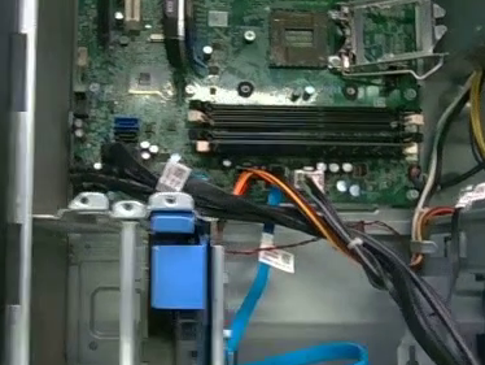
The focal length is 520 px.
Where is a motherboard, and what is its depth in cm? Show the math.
Position in the image: (247, 33)
Opposite edges: (75, 52), (417, 55)
Apparent size = √((417 − 75)² + (55 − 52)²) = 342 px
True size ≈ 23.4 cm
Distance = focal length × true size ÷ apparent size = 520 × 23.4 ÷ 342 = 35.6 cm
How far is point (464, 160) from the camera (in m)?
0.375
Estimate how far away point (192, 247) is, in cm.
21.4
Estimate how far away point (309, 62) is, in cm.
36.2
